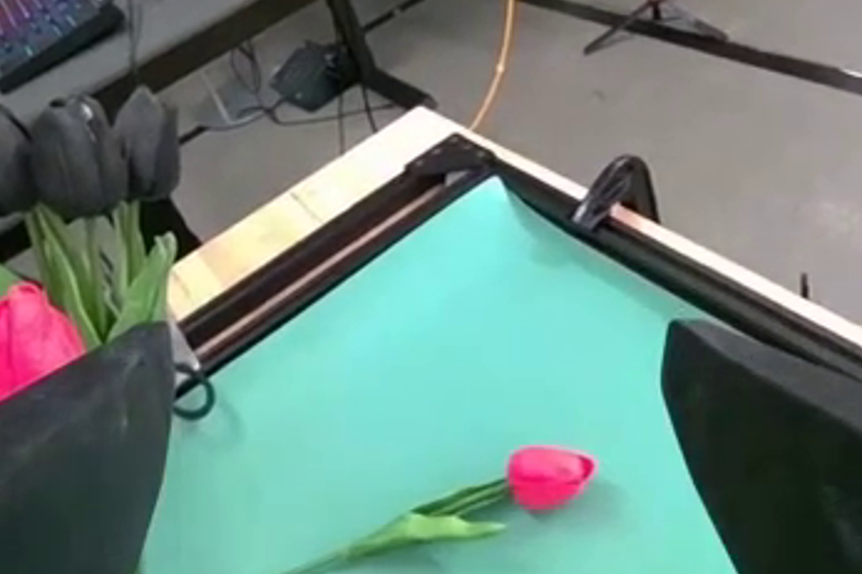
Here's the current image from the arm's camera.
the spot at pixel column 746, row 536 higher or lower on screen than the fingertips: lower
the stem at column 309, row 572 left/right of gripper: left
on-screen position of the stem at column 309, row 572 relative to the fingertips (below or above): below
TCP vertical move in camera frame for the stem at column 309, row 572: down
